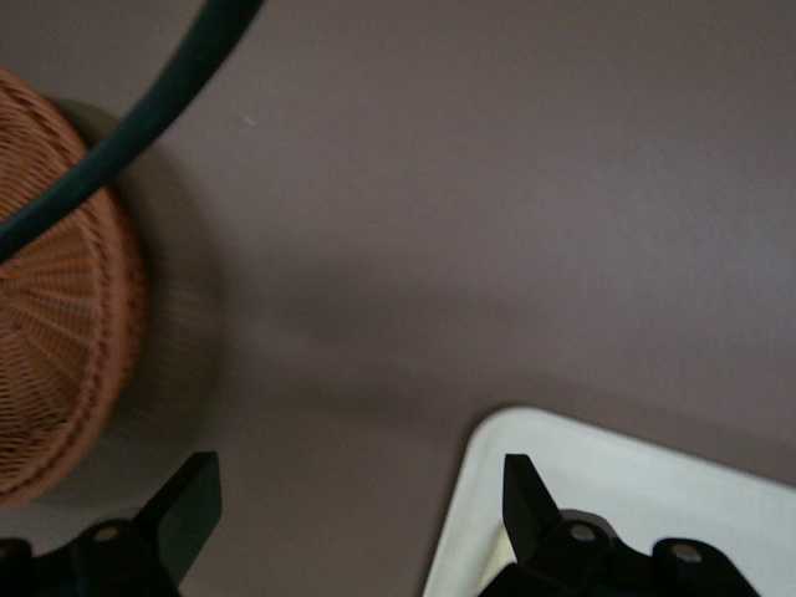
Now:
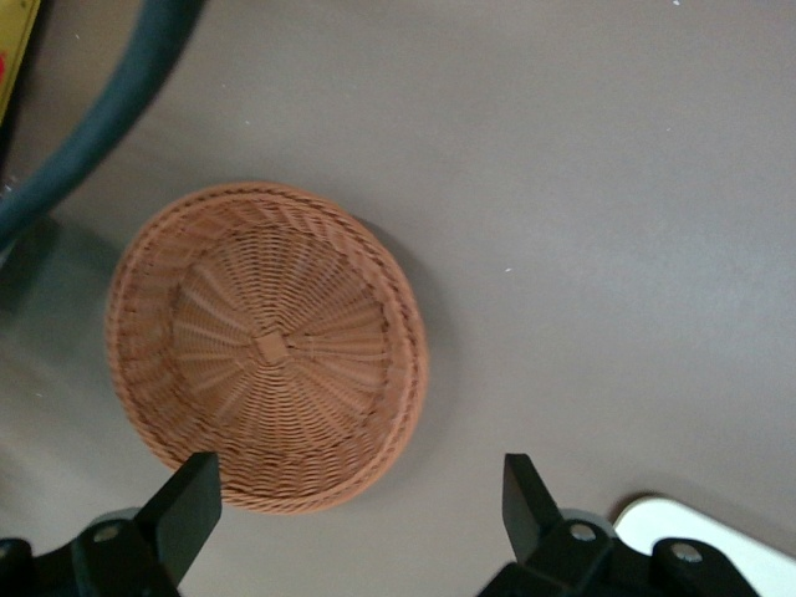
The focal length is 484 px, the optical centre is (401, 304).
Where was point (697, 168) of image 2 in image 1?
out of view
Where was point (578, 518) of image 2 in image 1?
on the gripper
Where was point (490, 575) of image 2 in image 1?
[319, 574]
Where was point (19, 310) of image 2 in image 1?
out of view
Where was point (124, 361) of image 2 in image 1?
out of view
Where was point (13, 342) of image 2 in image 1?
out of view
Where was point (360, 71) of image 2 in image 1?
out of view
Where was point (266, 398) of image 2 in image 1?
out of view
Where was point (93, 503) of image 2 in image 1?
out of view
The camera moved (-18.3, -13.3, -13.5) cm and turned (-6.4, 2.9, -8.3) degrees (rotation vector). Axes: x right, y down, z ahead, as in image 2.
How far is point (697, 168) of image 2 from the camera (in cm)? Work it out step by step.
Match in image 1: out of view, so can't triangulate
Depth by eye ≈ 38.1 cm
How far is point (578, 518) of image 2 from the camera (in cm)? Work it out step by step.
Match in image 1: it moves with the camera, so can't triangulate
Depth by eye ≈ 10.7 cm
